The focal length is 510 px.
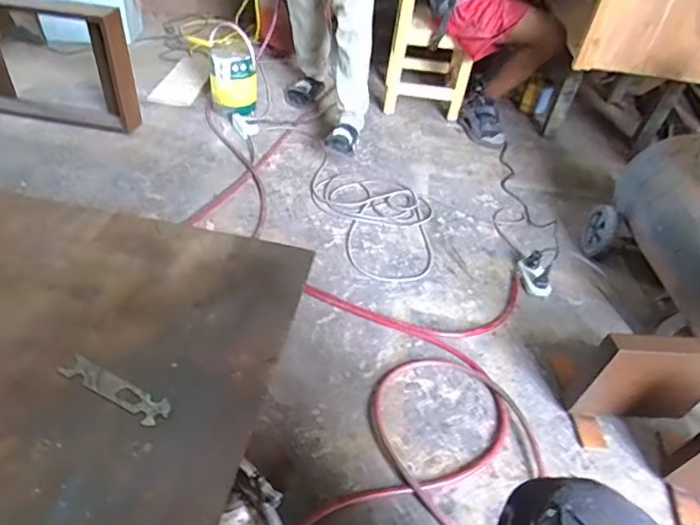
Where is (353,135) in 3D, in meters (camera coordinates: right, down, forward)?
(0.006, -0.422, 1.768)

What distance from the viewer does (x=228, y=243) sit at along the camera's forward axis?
72.4 cm

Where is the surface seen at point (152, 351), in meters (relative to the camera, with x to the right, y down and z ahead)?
(-0.228, 0.103, 0.567)

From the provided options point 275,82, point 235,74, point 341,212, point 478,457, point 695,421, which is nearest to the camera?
point 478,457

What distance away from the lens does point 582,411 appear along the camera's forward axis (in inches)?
43.58

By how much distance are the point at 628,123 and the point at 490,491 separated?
2.125 m

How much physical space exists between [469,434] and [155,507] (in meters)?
0.721

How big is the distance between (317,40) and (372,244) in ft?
3.094

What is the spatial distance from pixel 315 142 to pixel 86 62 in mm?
1090

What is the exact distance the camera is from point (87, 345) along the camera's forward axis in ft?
1.844

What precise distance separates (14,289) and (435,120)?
1.754 m

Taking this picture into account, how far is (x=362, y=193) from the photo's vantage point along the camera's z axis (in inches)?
65.24

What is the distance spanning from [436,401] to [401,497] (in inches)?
9.36

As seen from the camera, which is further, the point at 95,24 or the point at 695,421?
the point at 95,24

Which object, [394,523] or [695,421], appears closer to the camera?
[394,523]

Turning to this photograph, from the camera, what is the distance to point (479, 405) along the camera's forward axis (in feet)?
3.531

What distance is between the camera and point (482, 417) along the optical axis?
1053 mm

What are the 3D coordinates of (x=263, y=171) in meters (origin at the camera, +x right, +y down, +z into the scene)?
(-0.289, -0.299, 1.707)

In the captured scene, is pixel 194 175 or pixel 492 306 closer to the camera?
pixel 492 306

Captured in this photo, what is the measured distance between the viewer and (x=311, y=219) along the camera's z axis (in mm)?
1547

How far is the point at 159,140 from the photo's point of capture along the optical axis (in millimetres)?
1741

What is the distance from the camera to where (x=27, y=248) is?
669 mm

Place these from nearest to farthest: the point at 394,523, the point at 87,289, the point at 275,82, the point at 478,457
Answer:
the point at 87,289 < the point at 394,523 < the point at 478,457 < the point at 275,82
